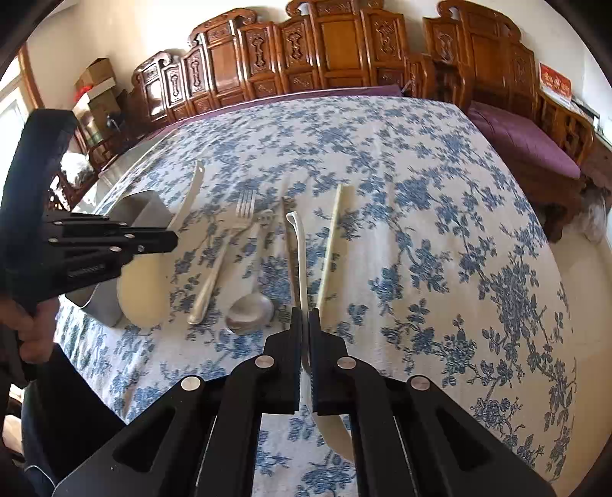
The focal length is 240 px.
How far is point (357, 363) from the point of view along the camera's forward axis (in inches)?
3.10

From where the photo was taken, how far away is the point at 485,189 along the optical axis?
249 millimetres

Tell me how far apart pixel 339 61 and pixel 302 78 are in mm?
233

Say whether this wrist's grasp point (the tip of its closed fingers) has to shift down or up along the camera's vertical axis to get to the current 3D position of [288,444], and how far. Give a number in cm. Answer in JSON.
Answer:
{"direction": "down", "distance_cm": 10.1}

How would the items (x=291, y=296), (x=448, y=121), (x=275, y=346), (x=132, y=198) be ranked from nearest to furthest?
(x=275, y=346)
(x=291, y=296)
(x=132, y=198)
(x=448, y=121)

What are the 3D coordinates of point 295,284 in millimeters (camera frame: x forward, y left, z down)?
(218, 8, 24)

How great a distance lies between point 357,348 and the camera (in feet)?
0.566

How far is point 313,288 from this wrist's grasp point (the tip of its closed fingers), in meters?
0.085

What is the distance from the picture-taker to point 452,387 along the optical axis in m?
0.135

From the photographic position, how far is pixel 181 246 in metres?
0.284

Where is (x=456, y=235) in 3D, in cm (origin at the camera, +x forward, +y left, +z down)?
(21.6, -16.4, -2.5)

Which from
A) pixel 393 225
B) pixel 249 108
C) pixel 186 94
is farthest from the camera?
pixel 186 94

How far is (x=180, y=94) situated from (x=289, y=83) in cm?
84.5

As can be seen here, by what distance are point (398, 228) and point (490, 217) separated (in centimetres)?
13.0

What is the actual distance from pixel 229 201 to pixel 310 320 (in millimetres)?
262

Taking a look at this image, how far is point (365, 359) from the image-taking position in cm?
16.5

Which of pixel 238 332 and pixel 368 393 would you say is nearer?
pixel 368 393

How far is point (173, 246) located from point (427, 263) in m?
0.232

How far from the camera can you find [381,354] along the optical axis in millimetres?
165

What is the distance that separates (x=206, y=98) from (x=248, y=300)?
160.8 cm

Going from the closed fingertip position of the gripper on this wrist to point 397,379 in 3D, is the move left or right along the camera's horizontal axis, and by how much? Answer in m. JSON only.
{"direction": "right", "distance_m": 0.069}

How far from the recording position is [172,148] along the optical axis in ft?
1.853

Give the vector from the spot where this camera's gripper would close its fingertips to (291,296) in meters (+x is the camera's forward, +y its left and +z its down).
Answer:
(0.083, 0.013, -0.002)

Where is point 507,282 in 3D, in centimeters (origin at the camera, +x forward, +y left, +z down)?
(17.0, -20.2, 2.5)

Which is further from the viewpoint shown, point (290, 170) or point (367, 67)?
point (367, 67)

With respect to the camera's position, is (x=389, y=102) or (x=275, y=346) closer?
(x=275, y=346)

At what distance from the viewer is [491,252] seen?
0.193m
